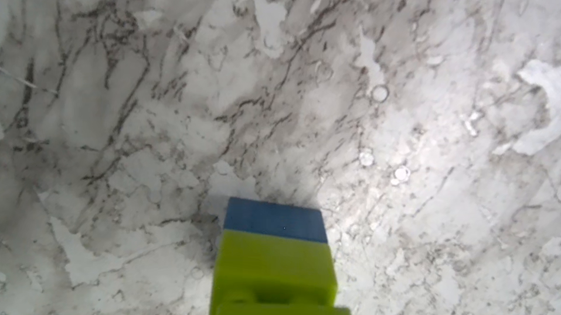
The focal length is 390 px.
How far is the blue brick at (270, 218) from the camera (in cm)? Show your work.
Physical span ≈ 3.0 cm
Edges: (225, 212), (324, 227)
Apparent span = √((324 − 225)² + (227 − 212)²) = 100 px
Distance from the camera = focal length × physical span ÷ apparent span = 390 × 3.0 ÷ 100 = 11.7 cm
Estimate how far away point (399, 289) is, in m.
0.143
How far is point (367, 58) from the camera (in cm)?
11.3
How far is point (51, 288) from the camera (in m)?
0.139
